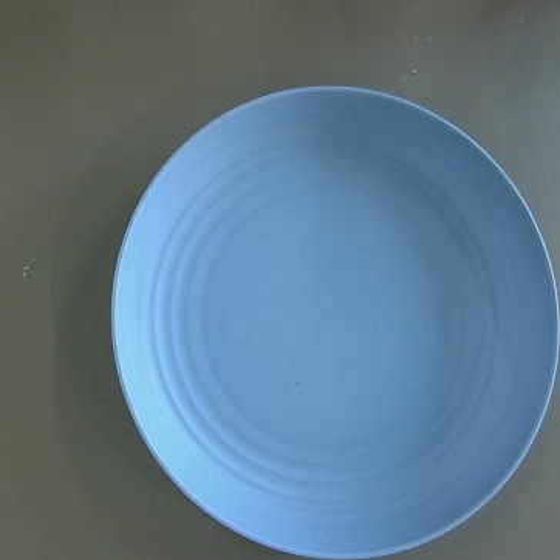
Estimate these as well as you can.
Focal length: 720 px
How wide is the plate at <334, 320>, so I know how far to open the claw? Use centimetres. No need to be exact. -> roughly 23 centimetres
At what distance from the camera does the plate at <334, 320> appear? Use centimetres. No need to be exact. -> roughly 37 centimetres
